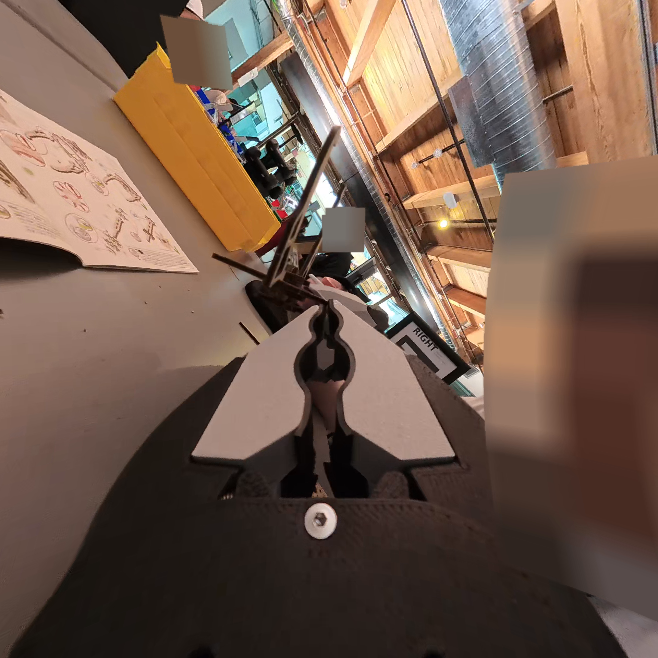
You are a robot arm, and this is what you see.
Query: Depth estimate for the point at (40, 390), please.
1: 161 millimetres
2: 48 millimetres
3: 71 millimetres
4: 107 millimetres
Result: 4
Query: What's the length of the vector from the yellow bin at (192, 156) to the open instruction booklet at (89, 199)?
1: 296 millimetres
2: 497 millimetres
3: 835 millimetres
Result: 1
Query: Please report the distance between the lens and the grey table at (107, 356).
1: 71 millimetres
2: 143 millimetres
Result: 2
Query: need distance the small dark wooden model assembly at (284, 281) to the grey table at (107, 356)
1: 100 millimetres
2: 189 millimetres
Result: 1
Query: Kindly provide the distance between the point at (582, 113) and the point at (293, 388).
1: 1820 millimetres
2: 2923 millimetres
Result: 2
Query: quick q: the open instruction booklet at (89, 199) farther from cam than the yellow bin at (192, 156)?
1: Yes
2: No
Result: 2
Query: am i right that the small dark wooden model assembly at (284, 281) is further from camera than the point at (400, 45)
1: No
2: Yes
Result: 1
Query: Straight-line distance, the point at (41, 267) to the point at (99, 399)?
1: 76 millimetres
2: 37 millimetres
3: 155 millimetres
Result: 1
